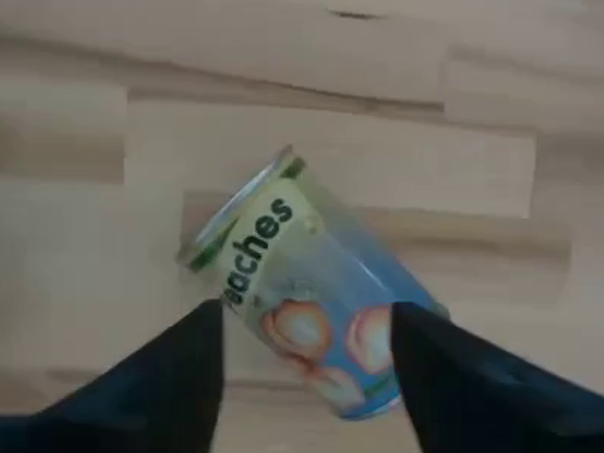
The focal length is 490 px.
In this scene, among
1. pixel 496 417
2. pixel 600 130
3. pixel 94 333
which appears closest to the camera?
pixel 496 417

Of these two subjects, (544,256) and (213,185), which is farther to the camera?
(544,256)

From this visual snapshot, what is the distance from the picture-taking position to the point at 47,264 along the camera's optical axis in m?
0.23

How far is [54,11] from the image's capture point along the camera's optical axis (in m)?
0.22

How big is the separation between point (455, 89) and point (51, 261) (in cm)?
21.4

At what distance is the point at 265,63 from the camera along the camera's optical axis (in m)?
0.23

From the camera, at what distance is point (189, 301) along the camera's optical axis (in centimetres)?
23.8

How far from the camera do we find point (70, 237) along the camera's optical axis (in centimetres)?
22.8

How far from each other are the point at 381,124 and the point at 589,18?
4.60 inches

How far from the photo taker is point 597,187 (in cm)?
26.1

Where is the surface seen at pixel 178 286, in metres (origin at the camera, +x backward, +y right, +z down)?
(-0.237, -0.061, 0.030)

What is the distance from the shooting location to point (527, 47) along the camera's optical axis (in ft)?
0.82

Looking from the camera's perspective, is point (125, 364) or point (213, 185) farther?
point (213, 185)

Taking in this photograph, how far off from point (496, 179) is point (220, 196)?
139 millimetres

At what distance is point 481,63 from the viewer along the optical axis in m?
0.25

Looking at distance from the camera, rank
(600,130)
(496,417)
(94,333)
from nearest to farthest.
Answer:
(496,417) → (94,333) → (600,130)

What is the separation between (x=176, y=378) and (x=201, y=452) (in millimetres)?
23

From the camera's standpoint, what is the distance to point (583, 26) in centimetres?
25.2

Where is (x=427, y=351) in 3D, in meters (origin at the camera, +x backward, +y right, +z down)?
(-0.086, 0.022, 0.022)

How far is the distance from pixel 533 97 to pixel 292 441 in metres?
0.21

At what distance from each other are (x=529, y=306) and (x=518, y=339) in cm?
1.8

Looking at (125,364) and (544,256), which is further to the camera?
(544,256)

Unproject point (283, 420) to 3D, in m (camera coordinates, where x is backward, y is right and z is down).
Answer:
(-0.250, -0.010, 0.101)
